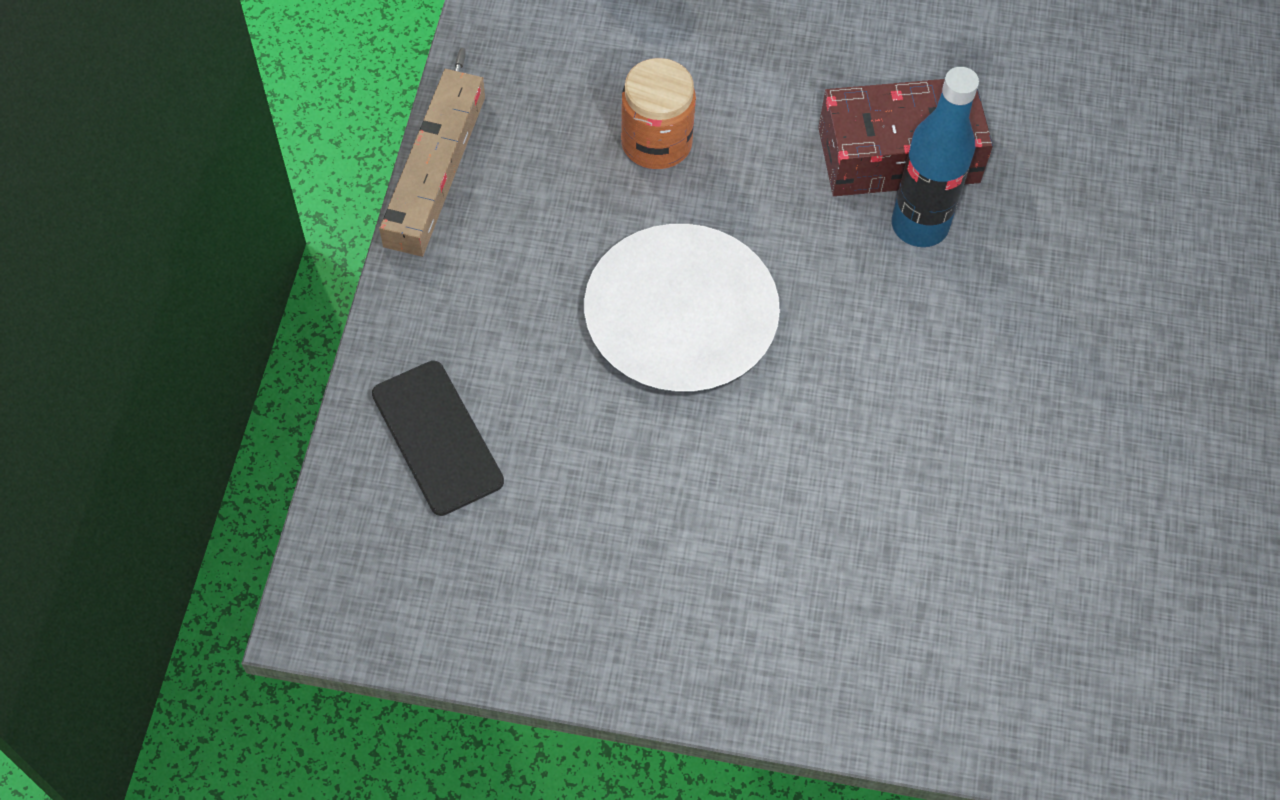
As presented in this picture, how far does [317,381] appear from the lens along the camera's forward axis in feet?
8.783

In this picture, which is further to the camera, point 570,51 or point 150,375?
point 150,375

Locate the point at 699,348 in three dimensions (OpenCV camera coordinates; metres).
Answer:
(0.058, -0.050, 1.696)

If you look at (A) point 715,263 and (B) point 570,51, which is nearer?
(A) point 715,263

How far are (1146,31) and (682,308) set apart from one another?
2.056 ft

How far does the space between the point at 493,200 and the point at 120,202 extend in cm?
49.6

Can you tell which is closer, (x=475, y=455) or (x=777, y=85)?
(x=475, y=455)

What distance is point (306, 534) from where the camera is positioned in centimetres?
159.9

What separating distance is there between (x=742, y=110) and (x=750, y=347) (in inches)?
11.68

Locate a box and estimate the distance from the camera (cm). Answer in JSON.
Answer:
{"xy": [883, 134], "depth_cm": 174.4}

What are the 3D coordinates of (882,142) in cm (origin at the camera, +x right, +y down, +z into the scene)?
(24.3, -25.8, 173.9)

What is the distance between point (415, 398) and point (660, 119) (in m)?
0.369

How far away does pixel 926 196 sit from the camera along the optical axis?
66.32 inches

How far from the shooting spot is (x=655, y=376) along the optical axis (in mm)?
1668

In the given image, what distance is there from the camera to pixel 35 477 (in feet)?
6.190

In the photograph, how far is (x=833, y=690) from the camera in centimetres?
153.9

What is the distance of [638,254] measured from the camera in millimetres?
1736

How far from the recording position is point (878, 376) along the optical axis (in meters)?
1.690

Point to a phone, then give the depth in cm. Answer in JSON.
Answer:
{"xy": [437, 438], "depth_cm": 163.9}
